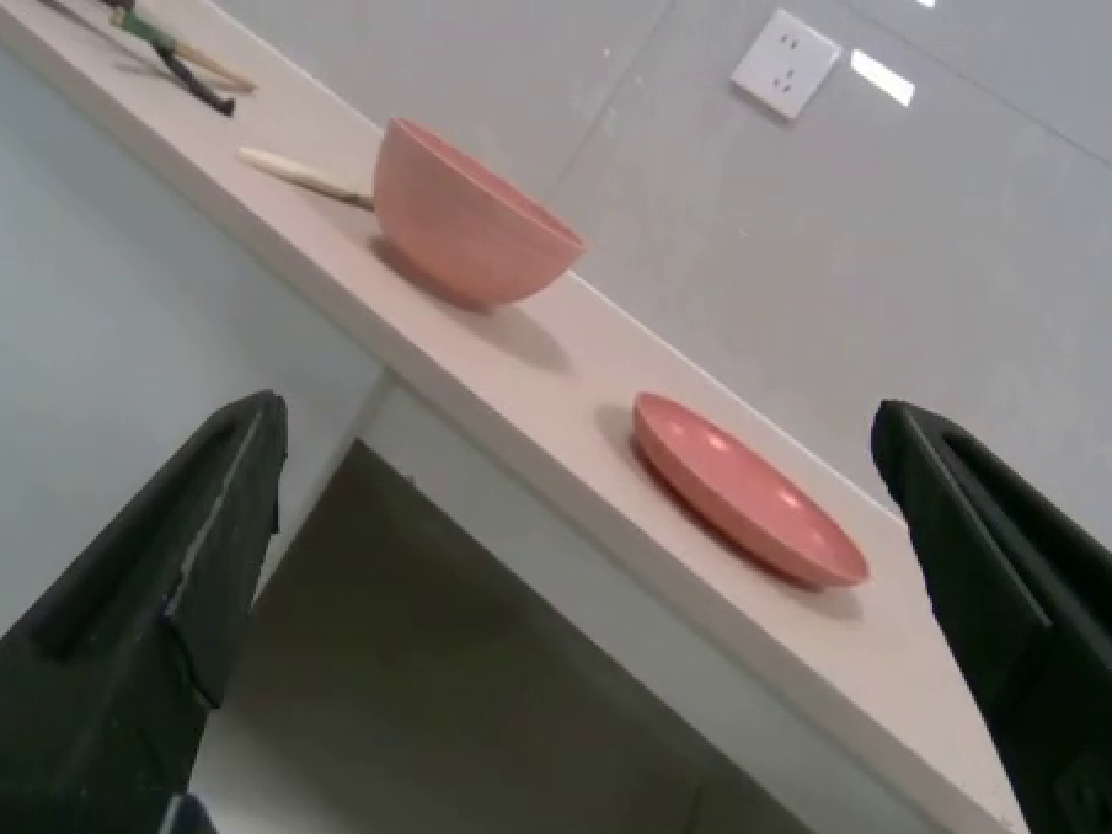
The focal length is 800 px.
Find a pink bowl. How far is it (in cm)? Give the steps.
Pixel: (473, 217)
Edge pixels: (375, 174), (543, 286)
Size in the image = √((543 − 375)² + (286 − 174)²) = 202 px
True size ≈ 12.5 cm
Depth = focal length × true size / size in the image = 800 × 12.5 / 202 = 49.5 cm
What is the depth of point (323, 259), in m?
0.437
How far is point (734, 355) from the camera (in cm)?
94.3
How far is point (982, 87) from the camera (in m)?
0.832
